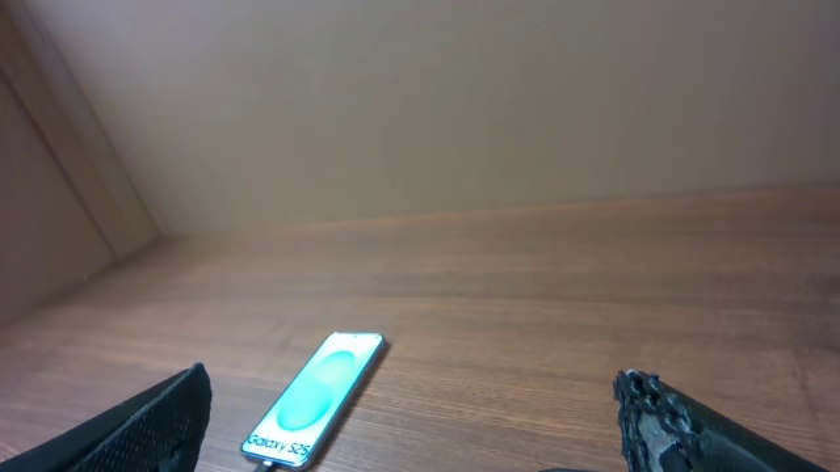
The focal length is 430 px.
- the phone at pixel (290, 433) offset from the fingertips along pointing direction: 16.8 cm
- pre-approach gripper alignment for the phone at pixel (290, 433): Left 10.0 cm; down 21.2 cm
